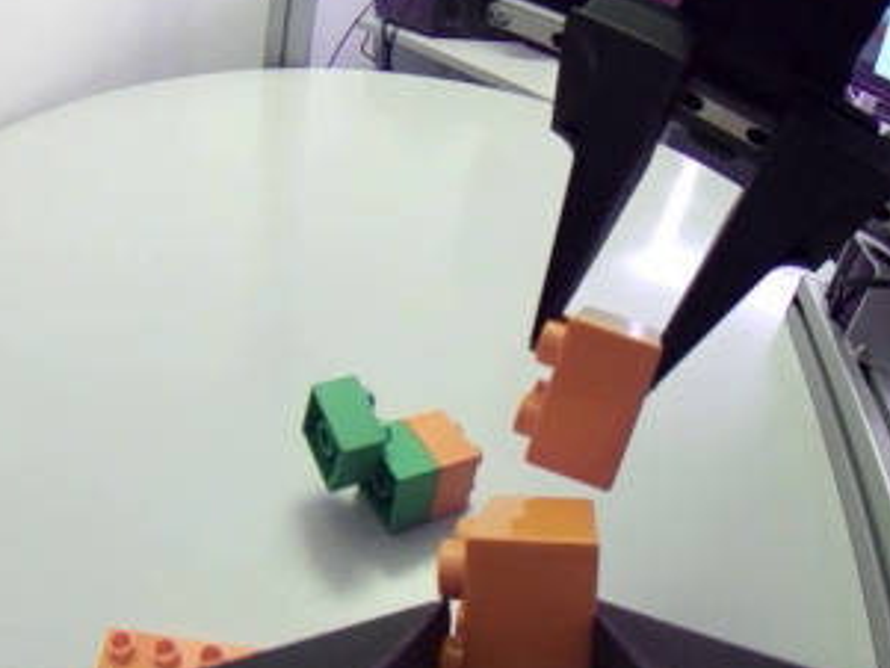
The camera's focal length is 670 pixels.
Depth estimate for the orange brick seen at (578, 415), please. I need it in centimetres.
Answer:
Its depth is about 13.5 centimetres.
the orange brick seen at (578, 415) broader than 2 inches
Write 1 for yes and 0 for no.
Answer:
0
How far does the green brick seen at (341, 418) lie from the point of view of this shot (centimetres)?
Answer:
I'd estimate 25.3 centimetres.
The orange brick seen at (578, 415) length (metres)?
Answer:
0.034 metres.
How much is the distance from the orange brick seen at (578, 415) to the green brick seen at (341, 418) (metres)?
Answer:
My estimate is 0.142 metres.
